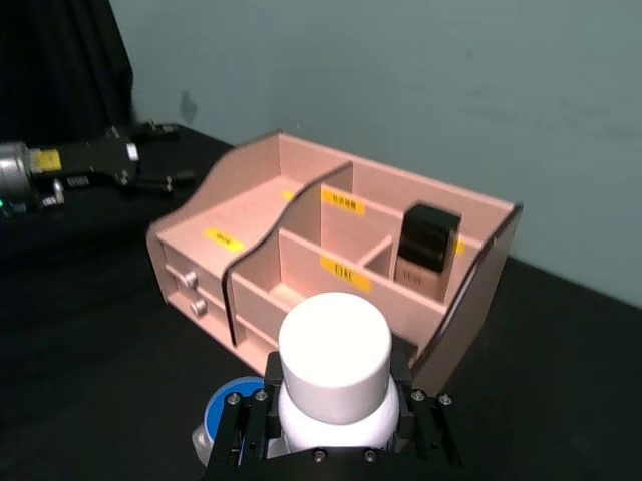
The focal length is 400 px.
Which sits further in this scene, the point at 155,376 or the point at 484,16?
the point at 484,16

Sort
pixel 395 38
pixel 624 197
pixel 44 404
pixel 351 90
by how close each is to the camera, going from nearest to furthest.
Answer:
pixel 44 404
pixel 624 197
pixel 395 38
pixel 351 90

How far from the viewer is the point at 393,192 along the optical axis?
38.7 centimetres

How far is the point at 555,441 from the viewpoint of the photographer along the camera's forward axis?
0.974ft

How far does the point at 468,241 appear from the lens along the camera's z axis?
30.1cm

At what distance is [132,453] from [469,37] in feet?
1.66

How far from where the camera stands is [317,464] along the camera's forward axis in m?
0.10

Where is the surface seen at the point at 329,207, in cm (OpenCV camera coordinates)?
(1.0, -3.1, 37.9)

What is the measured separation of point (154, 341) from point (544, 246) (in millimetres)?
448

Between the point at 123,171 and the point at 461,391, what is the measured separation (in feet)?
1.24

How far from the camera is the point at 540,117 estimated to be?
41.7cm

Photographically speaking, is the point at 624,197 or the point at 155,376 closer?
the point at 155,376

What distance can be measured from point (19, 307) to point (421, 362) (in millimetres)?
420

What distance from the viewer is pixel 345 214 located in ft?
1.21

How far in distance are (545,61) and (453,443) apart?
1.346 ft

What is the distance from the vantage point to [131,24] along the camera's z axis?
2.859 ft

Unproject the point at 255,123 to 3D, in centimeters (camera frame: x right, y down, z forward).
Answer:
(-11.8, -21.9, 73.6)

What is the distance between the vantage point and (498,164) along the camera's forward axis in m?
0.47

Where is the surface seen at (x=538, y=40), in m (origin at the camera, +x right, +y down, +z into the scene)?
(0.218, -0.199, 0.389)

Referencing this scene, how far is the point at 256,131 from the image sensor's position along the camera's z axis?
74.4 centimetres

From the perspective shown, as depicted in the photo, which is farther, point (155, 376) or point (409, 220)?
point (155, 376)

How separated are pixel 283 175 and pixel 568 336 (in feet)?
1.15

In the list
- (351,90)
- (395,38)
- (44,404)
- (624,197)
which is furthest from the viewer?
(351,90)
